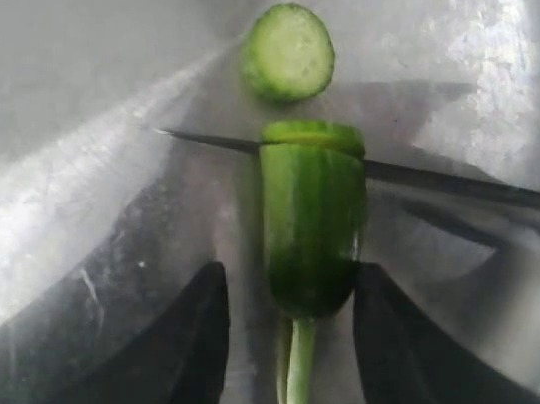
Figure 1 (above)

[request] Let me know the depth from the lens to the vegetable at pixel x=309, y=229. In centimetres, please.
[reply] Depth: 10.8 centimeters.
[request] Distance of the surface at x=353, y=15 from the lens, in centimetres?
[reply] The depth is 14.4 centimeters.
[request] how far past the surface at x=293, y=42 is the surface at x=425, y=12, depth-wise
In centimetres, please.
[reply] Approximately 2.9 centimeters.
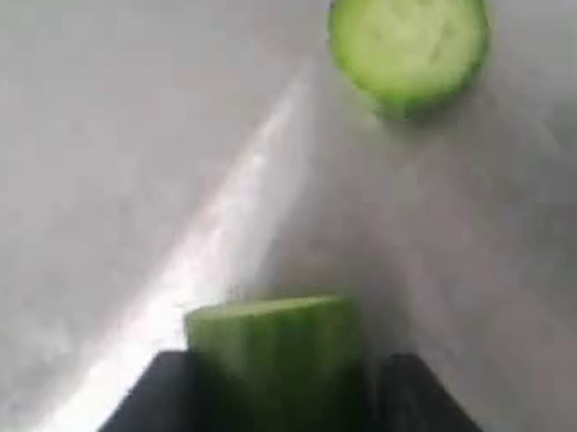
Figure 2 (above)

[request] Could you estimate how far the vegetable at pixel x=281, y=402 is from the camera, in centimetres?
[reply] 10.9 centimeters, roughly.
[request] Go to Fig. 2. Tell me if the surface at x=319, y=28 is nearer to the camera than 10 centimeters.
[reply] no
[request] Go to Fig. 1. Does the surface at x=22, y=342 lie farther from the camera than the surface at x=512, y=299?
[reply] no
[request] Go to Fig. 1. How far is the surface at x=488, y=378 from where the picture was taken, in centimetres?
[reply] Somewhere near 7.2 centimeters.
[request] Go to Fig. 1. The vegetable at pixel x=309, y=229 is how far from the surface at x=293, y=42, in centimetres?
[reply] 4.8 centimeters or so.
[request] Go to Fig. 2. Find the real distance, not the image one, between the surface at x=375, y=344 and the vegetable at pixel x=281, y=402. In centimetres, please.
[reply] About 3.3 centimeters.
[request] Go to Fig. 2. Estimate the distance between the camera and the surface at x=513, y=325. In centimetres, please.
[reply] I'd say 13.5 centimeters.
